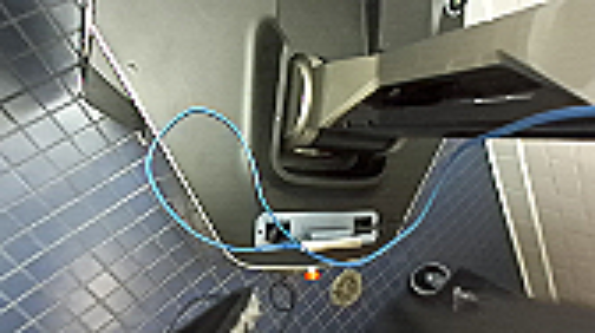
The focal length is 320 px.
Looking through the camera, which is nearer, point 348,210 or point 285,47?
point 285,47

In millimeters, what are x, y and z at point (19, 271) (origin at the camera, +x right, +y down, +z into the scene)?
(-521, 182, 601)

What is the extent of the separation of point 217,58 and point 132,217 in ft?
1.424

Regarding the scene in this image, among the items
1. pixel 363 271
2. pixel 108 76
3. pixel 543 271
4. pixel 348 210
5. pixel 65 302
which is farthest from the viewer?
pixel 543 271

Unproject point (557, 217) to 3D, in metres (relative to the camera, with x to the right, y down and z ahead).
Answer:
(0.962, 0.154, 1.148)

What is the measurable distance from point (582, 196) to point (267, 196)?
1144mm

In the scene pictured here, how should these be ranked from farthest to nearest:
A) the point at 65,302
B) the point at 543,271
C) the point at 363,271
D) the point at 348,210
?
the point at 543,271
the point at 363,271
the point at 65,302
the point at 348,210

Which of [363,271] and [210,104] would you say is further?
[363,271]

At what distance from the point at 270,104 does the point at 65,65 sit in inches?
17.26

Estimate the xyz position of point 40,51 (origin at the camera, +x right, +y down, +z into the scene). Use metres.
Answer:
(-0.452, -0.223, 0.566)

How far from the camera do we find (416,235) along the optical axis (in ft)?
3.589

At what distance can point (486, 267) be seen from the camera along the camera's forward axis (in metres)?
1.324

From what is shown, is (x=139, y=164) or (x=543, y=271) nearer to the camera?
(x=139, y=164)

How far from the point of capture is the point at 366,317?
105.8 centimetres

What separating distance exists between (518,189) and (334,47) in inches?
41.77

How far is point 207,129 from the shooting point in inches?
16.00

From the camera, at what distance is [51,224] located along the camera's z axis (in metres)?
0.613

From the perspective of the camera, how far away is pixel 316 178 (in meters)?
0.453

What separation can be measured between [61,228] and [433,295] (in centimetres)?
104.8

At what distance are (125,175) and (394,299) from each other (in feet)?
3.054

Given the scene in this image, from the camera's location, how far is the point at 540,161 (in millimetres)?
1080

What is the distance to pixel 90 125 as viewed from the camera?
61.7 centimetres

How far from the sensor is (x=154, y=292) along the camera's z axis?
2.375 ft
